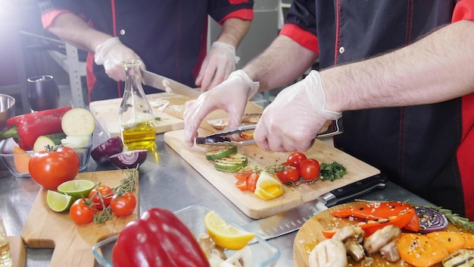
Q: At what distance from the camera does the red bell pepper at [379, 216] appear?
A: 104.6 cm
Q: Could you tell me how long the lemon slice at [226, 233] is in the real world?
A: 6.6 cm
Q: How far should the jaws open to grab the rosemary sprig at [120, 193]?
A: 3.3 cm
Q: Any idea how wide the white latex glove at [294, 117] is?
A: 9.4 cm
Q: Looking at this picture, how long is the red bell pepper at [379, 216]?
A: 14.1 cm
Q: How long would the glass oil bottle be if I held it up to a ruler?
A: 17.6 cm
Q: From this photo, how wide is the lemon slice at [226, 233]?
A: 3.2 cm
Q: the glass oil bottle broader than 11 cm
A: nope
